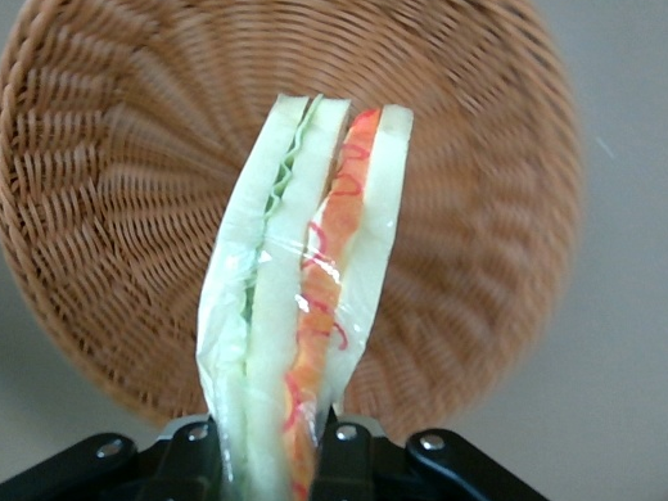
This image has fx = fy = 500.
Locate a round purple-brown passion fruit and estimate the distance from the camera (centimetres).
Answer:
I don't see the round purple-brown passion fruit anywhere in the frame.
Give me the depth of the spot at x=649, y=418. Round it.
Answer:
Around 32cm.
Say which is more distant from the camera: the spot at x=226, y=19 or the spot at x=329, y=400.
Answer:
The spot at x=226, y=19 is farther.
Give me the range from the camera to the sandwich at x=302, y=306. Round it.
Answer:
About 13cm.
